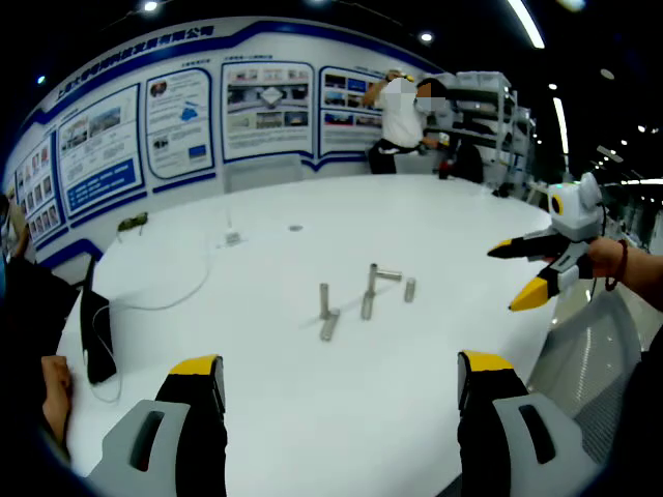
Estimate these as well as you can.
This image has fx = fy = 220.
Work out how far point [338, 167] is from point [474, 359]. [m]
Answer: 2.630 meters
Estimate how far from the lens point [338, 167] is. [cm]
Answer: 247.6 centimeters
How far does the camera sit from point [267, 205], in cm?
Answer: 77.2 centimeters
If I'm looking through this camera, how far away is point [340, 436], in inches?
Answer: 6.4 inches
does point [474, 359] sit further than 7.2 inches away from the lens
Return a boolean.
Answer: False
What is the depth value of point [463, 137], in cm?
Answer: 210.6 centimeters
